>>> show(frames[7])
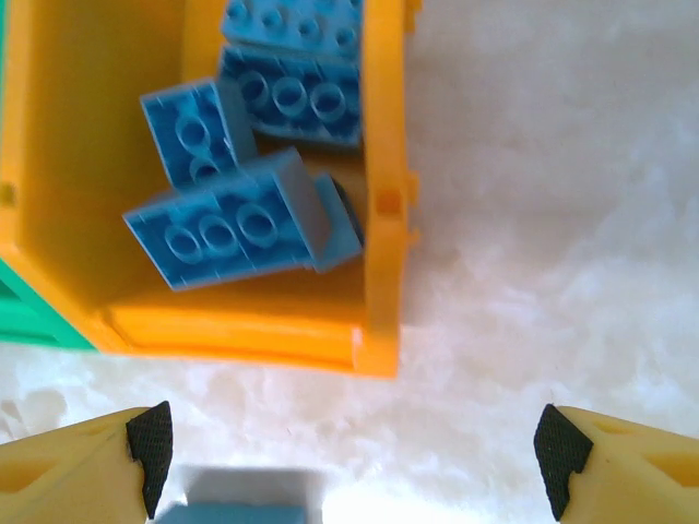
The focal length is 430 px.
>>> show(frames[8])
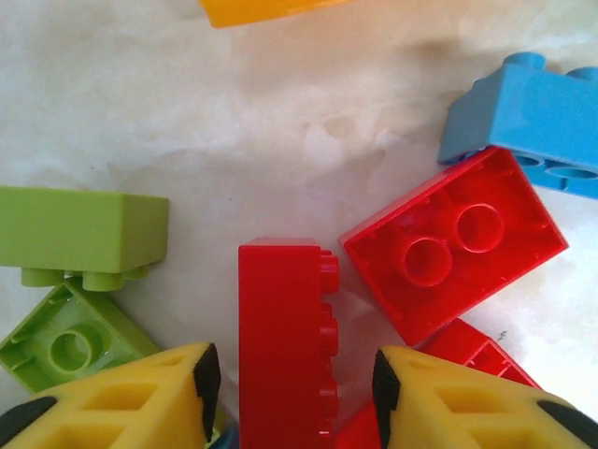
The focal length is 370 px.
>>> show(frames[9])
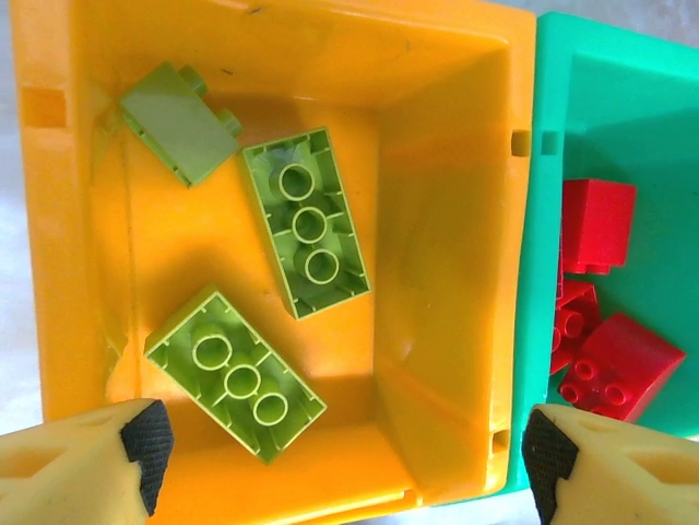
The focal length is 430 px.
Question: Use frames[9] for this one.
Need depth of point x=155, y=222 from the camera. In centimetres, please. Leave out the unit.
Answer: 15.7

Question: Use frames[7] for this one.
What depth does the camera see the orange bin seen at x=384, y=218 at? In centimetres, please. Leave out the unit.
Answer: 10.9

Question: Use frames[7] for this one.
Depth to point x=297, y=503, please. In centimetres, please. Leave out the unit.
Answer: 19.3

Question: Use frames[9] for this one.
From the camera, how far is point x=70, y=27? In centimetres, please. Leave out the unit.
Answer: 7.8

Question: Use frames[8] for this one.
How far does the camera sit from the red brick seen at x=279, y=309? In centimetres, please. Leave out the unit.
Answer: 8.6

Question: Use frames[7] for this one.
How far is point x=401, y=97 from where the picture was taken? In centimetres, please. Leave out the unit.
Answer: 10.9

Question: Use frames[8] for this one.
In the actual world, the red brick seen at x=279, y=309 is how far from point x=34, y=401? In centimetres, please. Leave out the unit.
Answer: 4.9

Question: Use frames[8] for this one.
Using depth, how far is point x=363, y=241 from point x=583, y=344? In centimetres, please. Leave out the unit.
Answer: 8.4

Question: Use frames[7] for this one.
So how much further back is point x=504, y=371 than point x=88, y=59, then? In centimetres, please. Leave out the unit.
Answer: 3.1

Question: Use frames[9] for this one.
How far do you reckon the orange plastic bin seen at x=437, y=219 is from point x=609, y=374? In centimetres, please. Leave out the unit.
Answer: 12.2

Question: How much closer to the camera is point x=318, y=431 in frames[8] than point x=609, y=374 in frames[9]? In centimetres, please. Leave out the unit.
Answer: 11.0

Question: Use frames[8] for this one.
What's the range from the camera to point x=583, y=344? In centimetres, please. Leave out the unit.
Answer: 11.6

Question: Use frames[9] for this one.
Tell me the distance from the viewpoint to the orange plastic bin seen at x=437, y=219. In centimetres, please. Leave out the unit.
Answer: 14.8

